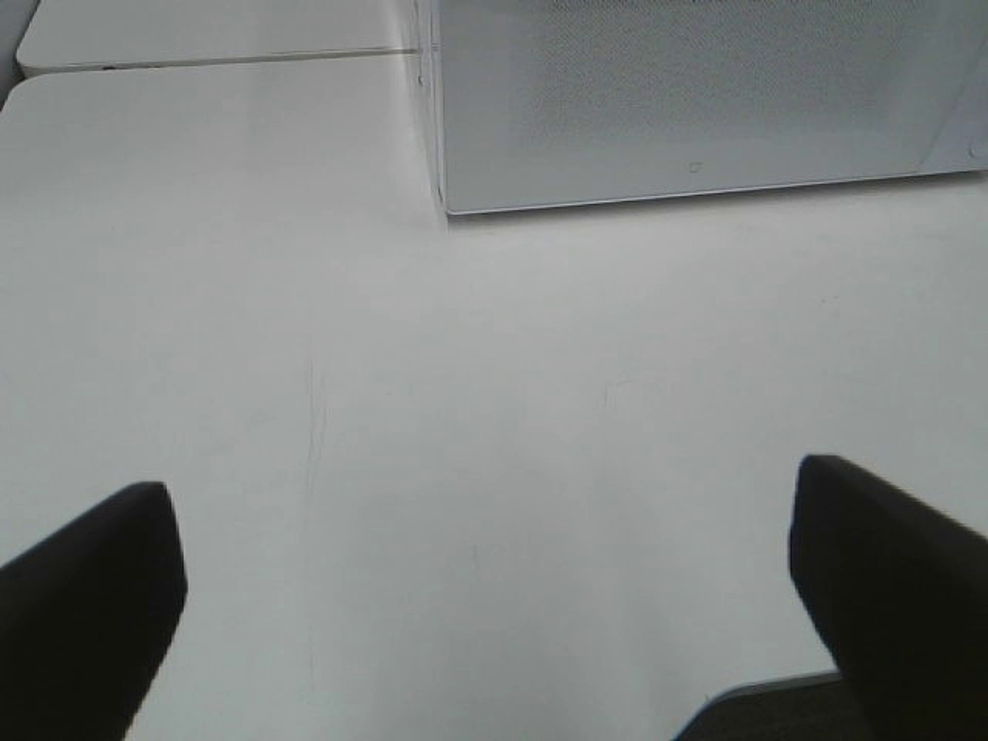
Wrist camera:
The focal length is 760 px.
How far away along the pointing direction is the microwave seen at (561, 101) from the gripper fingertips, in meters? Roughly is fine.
Approximately 0.42 meters
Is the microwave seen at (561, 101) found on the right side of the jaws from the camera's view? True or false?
True
